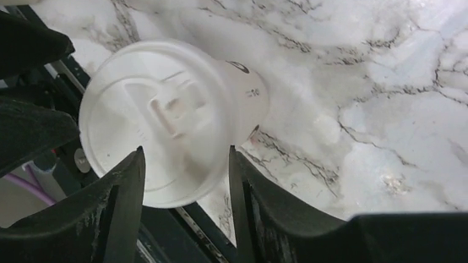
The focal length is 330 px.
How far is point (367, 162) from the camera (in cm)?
22.7
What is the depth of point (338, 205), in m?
0.243
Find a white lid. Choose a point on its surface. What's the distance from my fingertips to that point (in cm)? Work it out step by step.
Where the fingertips would meet: pixel (186, 158), depth ≈ 14.9 cm
White lid: pixel (157, 97), depth ≈ 15.6 cm
Ahead = object depth - fingertip depth = 15.6 - 14.9 = 0.7 cm
Right of the fingertips ≈ -1.4 cm
Down from the fingertips ≈ -2.7 cm
Total distance = √(ahead² + right² + down²) = √(0.7² + (-1.4)² + (-2.7)²) = 3.1 cm
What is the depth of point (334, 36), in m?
0.225
